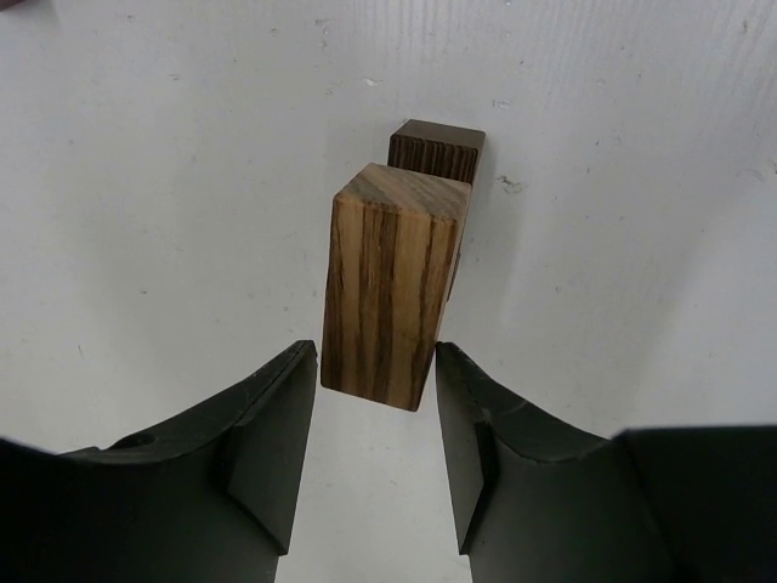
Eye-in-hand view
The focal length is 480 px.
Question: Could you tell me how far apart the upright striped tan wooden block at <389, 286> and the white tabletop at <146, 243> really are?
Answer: They're about 0.178 metres apart.

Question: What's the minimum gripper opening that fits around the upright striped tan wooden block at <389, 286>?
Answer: The upright striped tan wooden block at <389, 286>: about 0.030 metres.

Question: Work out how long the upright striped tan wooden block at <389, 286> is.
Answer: I'd guess 0.064 metres.

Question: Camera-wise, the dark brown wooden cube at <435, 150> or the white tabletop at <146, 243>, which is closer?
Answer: The nearer one is the dark brown wooden cube.

